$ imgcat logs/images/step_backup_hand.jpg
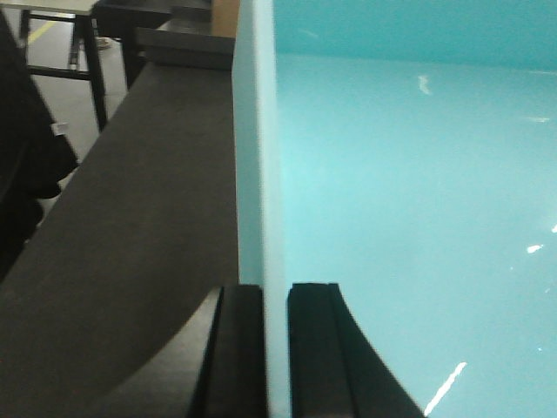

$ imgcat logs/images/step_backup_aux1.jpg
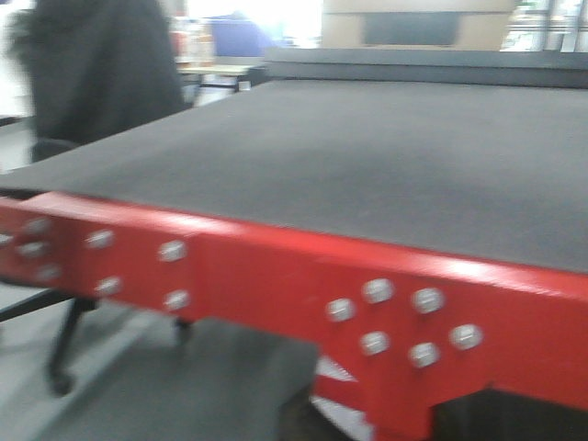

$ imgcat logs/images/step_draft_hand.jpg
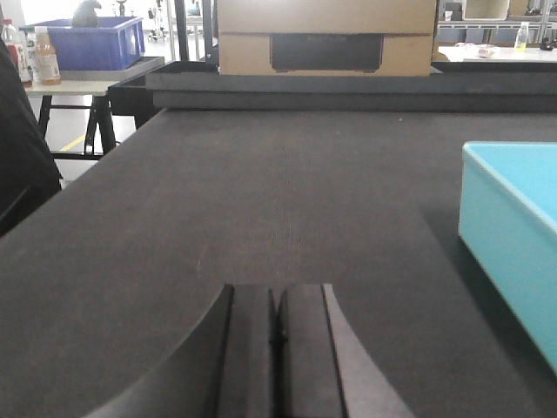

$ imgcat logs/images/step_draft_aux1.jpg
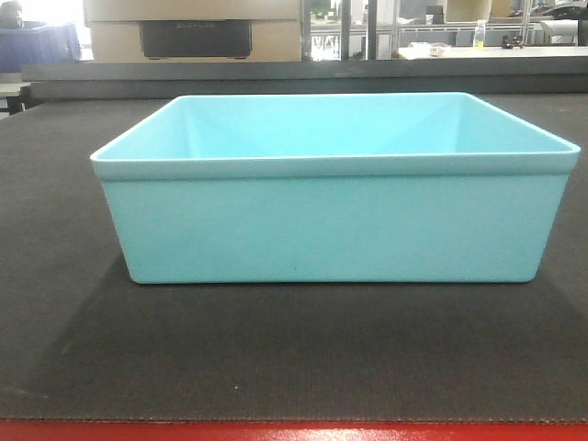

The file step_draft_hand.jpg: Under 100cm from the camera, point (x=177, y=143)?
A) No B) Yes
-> B
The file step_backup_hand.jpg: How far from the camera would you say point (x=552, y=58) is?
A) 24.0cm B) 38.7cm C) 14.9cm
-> A
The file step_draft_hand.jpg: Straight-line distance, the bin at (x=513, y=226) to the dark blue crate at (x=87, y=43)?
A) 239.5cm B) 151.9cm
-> B
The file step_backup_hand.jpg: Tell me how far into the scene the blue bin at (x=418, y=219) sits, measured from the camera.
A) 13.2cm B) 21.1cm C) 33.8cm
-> B
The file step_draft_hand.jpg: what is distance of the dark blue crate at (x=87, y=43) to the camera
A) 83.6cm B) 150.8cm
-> B
